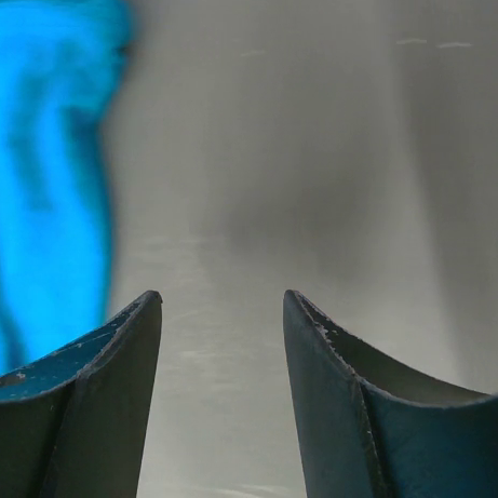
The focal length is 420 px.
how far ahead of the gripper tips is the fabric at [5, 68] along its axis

2.4 inches

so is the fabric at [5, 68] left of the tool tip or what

Yes

